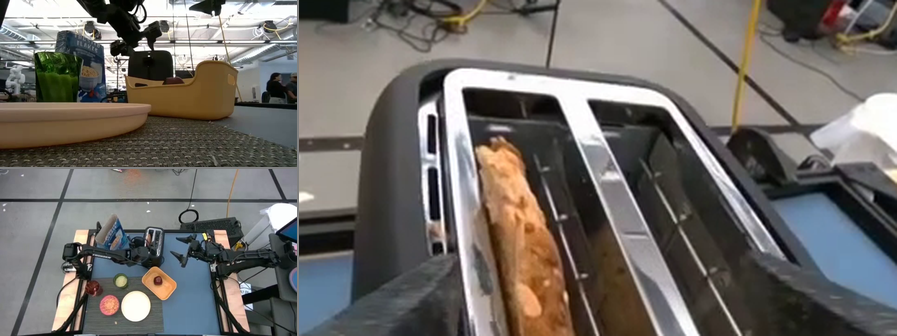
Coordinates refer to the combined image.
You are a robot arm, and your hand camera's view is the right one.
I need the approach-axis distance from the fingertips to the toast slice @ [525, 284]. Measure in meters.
0.005 m

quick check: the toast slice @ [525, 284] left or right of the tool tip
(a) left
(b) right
a

